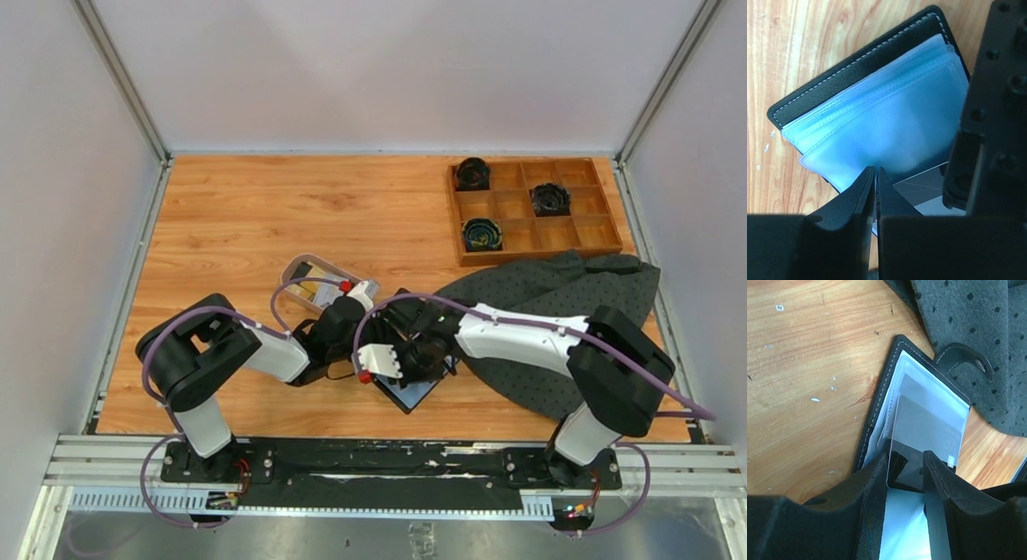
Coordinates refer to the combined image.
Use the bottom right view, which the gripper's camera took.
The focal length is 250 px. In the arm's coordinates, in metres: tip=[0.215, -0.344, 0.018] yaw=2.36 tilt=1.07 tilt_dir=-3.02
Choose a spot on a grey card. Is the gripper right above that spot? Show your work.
Grey card: at (927, 425)
Going straight down, the gripper lands at: (897, 452)
Error right in the image: about 0.030 m
Error up in the image: about 0.013 m
Image right, in the arm's axes = (cos(yaw), sin(yaw)) = (cos(2.36), sin(2.36)) = (-0.710, 0.704)
Image up, in the arm's axes = (-sin(yaw), cos(yaw)) = (-0.704, -0.710)
Move = error right * image right + error up * image up = 0.030 * (-0.710, 0.704) + 0.013 * (-0.704, -0.710) = (-0.030, 0.012) m
Goal = tip + move = (0.215, -0.344) + (-0.030, 0.012) = (0.185, -0.332) m
Length of the move = sqrt((-0.030)^2 + 0.012^2) = 0.032 m
Lined up (within 0.02 m)? 0.032 >= 0.02, so no
